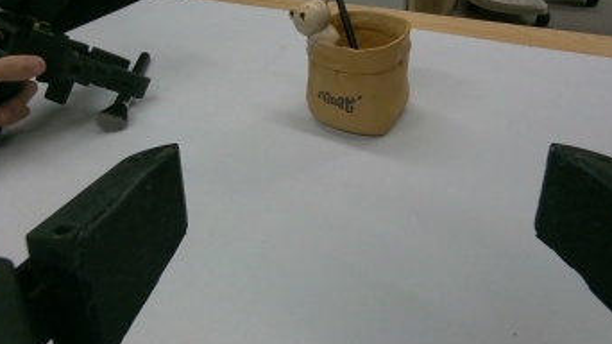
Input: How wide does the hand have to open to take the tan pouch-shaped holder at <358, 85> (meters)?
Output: about 0.076 m
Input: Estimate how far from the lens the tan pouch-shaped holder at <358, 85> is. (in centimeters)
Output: about 28.0 cm
